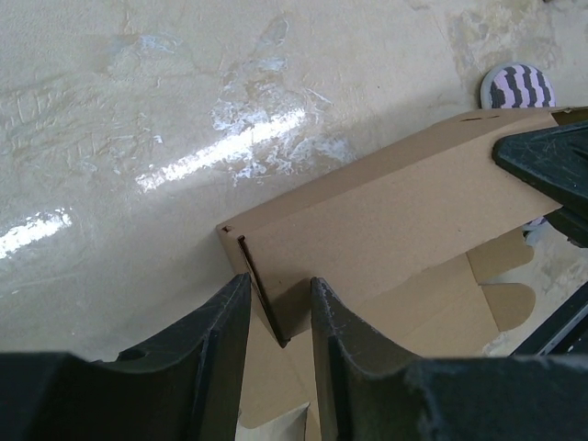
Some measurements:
The depth of the spot at (133, 318) exceeds that of the spot at (364, 214) by 48 mm.
The depth of the spot at (154, 105) exceeds that of the spot at (344, 357) by 144 mm.
The depth of the spot at (557, 58) exceeds that of the spot at (53, 264) by 158 mm.
Judging by eye, the spot at (510, 224) is 188 mm from the camera.
The spot at (344, 357) and the spot at (364, 214) are 99 mm apart.
